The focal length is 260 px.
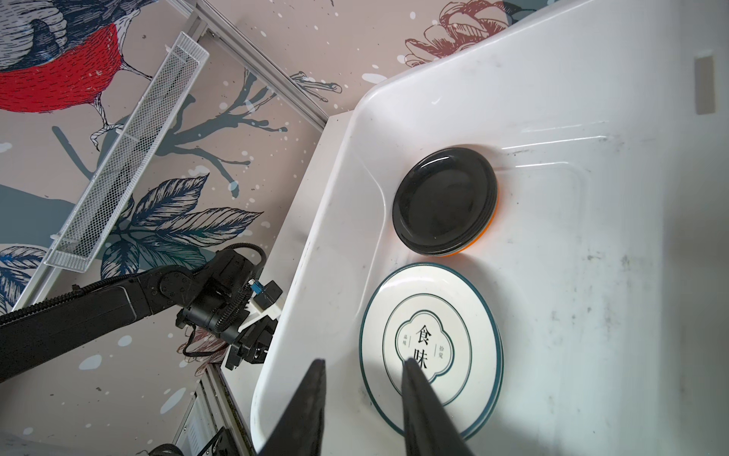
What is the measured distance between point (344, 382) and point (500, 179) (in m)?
0.332

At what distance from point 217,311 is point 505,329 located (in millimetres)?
399

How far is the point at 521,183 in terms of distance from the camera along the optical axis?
1.044ft

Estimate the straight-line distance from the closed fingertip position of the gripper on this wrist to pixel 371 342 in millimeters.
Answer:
278

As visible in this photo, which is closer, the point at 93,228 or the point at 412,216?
the point at 412,216

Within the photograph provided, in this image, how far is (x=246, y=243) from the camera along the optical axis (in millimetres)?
660

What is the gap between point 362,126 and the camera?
365mm

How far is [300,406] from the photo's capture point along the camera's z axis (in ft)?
0.231

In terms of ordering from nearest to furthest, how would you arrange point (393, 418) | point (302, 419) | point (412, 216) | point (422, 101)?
point (302, 419)
point (393, 418)
point (422, 101)
point (412, 216)

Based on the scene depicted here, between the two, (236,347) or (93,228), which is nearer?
(236,347)

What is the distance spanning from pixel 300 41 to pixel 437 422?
675mm

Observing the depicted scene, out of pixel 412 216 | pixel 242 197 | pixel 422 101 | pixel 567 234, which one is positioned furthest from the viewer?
pixel 242 197

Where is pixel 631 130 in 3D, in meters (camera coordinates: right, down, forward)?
(0.270, -0.088, 0.256)

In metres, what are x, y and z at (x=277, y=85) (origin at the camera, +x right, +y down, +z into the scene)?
(-0.236, -0.356, 0.700)

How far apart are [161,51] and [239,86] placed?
0.158 metres

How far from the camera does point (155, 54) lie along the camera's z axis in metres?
0.547

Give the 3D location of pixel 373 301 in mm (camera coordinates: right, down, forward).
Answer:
(14, 103, 368)

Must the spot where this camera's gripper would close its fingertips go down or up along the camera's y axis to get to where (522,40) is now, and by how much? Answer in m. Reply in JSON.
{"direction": "up", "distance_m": 0.205}

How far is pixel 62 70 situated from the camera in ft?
1.540

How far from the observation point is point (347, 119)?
0.685 m

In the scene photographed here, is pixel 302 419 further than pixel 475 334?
No

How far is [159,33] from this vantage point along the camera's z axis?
54.6 cm

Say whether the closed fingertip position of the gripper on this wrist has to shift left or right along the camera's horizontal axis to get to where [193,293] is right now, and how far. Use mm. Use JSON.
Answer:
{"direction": "left", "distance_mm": 256}

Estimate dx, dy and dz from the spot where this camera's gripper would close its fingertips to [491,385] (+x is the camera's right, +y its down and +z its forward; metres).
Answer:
(0.124, 0.094, 0.152)

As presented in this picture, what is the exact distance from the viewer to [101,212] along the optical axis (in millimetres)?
492

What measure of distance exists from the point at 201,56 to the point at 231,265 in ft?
1.323

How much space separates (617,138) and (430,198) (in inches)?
8.09
